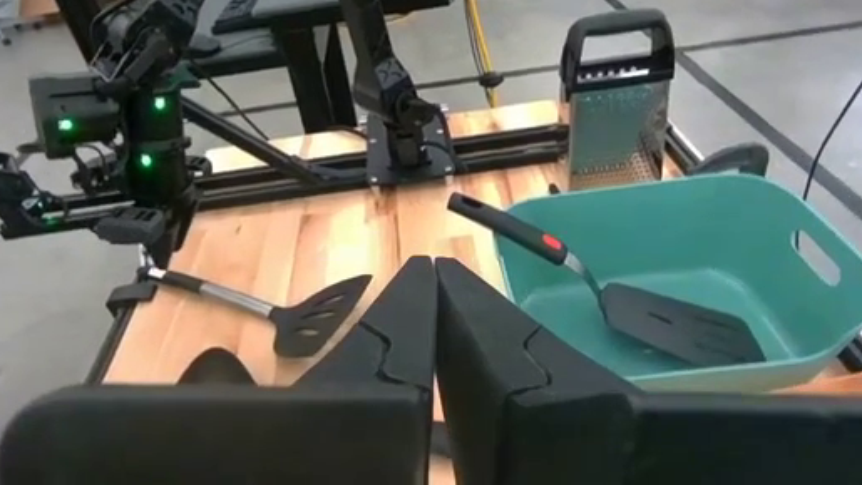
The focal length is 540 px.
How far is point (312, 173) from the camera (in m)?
0.798
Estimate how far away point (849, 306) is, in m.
0.419
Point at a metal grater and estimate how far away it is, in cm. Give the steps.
Location: (615, 89)
Edges: (559, 100), (667, 100)
Apparent size = 667 - 559 = 108 px
True size ~ 11.8 cm
Depth = focal length * true size / apparent size = 540 * 11.8 / 108 = 59.0 cm
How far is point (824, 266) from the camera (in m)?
0.473
